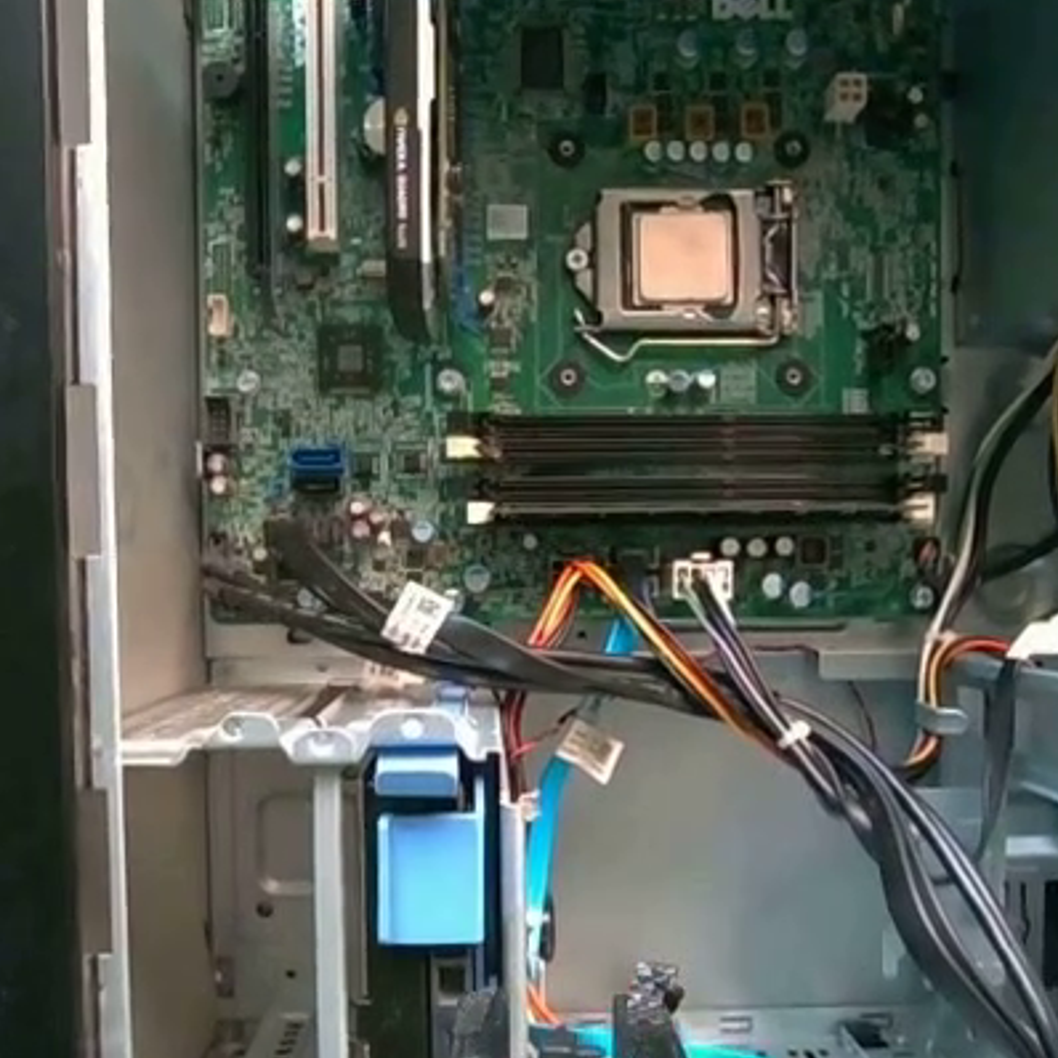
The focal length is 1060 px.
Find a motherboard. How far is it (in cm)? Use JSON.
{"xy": [572, 251], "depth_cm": 34.3}
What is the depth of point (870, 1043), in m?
0.36
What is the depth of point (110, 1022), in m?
0.20
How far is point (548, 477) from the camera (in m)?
0.34
